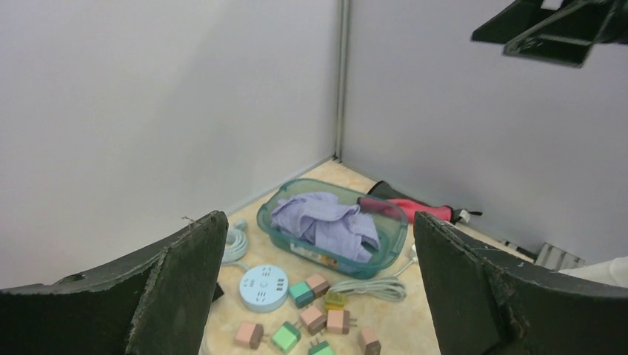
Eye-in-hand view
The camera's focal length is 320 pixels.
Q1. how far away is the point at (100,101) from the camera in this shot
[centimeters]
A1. 61.7 cm

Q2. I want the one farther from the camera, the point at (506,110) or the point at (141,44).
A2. the point at (506,110)

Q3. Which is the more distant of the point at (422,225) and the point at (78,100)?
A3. the point at (78,100)

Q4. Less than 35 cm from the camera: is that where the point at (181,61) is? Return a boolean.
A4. false

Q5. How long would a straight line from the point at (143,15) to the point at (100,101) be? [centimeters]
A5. 18.7 cm

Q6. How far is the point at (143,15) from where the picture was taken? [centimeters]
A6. 61.4 cm

